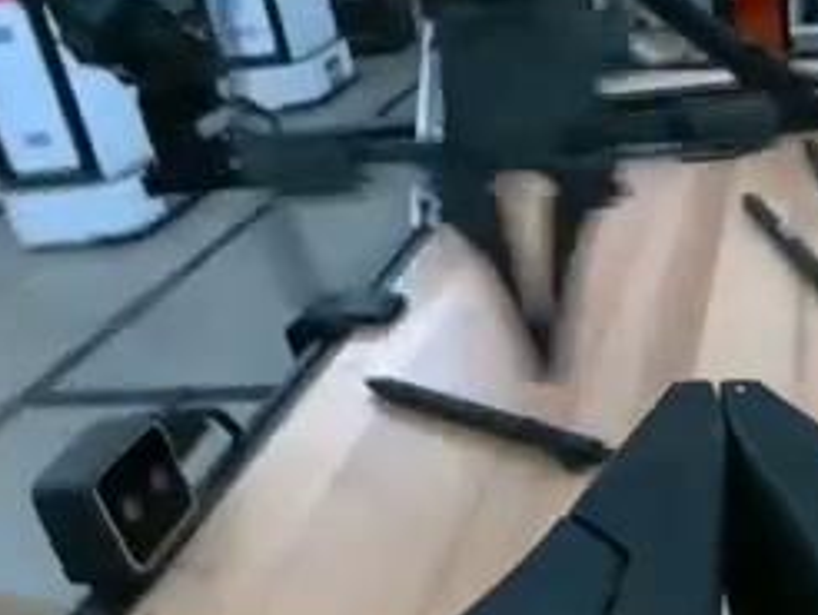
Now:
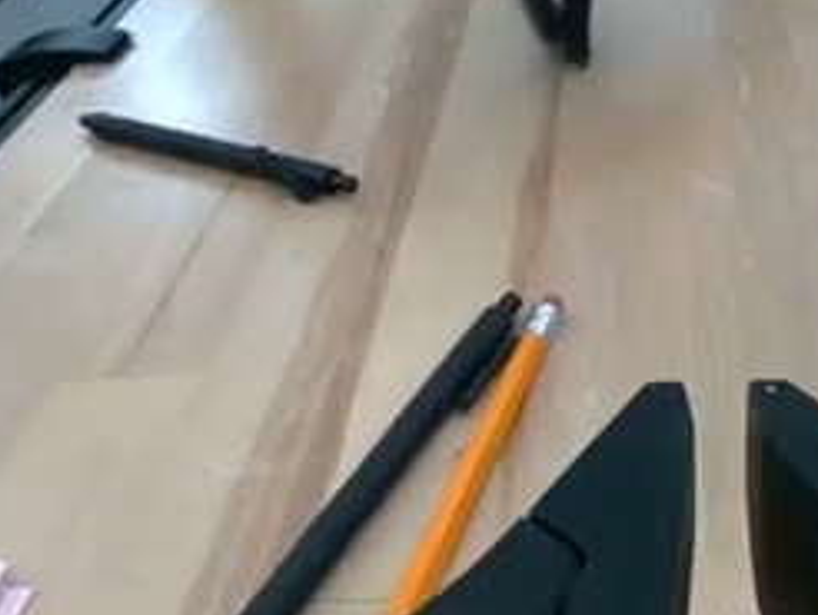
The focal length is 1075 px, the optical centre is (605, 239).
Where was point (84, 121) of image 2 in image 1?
[370, 382]
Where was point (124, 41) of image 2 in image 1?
[400, 305]
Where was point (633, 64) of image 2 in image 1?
out of view
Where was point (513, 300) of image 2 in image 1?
hidden
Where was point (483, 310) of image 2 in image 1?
hidden
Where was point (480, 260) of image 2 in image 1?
hidden
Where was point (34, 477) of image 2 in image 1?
out of view
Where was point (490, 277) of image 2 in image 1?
hidden
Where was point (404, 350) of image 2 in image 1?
out of view
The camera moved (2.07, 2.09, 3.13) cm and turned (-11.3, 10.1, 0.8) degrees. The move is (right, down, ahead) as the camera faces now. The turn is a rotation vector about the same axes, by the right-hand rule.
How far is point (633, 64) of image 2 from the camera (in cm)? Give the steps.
Match in image 1: out of view, so can't triangulate
Depth ≈ 43.8 cm
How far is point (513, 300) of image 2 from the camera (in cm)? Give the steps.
Match in image 1: hidden, so can't triangulate
Depth ≈ 31.5 cm
